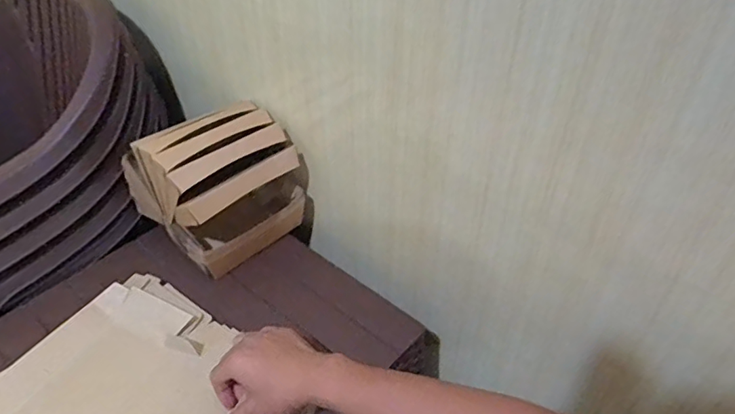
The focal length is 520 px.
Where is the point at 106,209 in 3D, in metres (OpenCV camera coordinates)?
(-0.401, 0.004, 0.792)

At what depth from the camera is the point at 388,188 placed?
2.272 ft

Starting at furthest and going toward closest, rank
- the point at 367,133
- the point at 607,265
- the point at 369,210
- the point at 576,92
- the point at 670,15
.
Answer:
the point at 369,210 > the point at 367,133 > the point at 607,265 > the point at 576,92 > the point at 670,15

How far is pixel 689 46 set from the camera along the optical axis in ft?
1.278

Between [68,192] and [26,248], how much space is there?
0.095 metres

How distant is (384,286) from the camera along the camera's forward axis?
79.4cm

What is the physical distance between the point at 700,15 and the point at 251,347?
1.554 ft

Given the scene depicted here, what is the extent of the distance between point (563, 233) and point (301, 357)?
0.965 feet

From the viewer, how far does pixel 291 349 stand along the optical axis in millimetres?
532

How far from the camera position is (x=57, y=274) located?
75.5 centimetres

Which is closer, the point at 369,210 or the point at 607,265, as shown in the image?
the point at 607,265

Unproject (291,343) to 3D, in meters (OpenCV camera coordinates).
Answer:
(-0.080, 0.145, 0.551)

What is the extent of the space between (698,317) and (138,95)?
0.791 m

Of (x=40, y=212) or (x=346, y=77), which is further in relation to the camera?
(x=40, y=212)

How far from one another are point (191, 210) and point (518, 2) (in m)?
0.454

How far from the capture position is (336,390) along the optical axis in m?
0.489

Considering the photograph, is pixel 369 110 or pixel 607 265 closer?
pixel 607 265

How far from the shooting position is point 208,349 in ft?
2.066

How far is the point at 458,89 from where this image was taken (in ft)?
1.761

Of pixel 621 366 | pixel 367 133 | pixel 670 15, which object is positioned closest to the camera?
pixel 670 15

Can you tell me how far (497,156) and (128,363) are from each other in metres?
0.490

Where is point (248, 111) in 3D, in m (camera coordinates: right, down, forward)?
(-0.174, -0.139, 0.756)

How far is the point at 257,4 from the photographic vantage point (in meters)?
0.684
